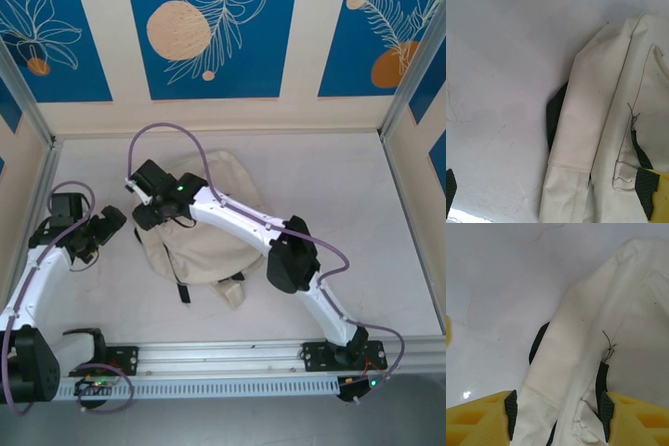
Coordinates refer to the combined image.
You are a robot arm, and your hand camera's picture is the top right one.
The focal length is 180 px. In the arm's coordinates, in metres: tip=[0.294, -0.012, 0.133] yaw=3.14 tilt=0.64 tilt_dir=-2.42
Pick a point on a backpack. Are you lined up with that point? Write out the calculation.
Backpack: pixel (634, 93)
Going straight down, the gripper lands at: (492, 138)
Offset right in the picture ≈ 0.152 m
Offset up in the picture ≈ 0.046 m
Picture right, in the arm's axes = (cos(yaw), sin(yaw)) = (cos(3.14), sin(3.14)) = (-1.000, 0.002)
Picture up, in the arm's axes = (-sin(yaw), cos(yaw)) = (-0.002, -1.000)
Move = offset right × picture right + offset up × picture up = 0.152 × (-1.000, 0.002) + 0.046 × (-0.002, -1.000) = (-0.152, -0.046) m
Target = tip + move = (0.294, -0.012) + (-0.152, -0.046) = (0.142, -0.058) m
Length of the move = √((-0.152)² + (-0.046)²) = 0.159 m
Lined up (within 0.02 m)? 0.159 ≥ 0.02, so no
